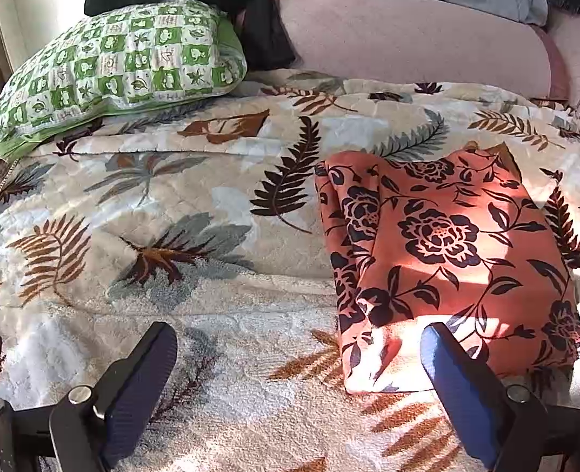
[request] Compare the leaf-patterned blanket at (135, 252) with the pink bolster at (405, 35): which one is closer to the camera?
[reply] It's the leaf-patterned blanket.
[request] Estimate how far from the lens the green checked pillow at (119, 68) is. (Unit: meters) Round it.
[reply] That's 0.43 m.
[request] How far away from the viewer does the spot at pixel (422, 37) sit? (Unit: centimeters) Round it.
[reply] It's roughly 54 cm from the lens.
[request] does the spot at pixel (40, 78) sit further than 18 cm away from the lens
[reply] yes
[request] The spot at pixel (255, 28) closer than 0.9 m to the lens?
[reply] yes
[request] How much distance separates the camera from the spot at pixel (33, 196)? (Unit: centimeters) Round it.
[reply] 41 cm, roughly.
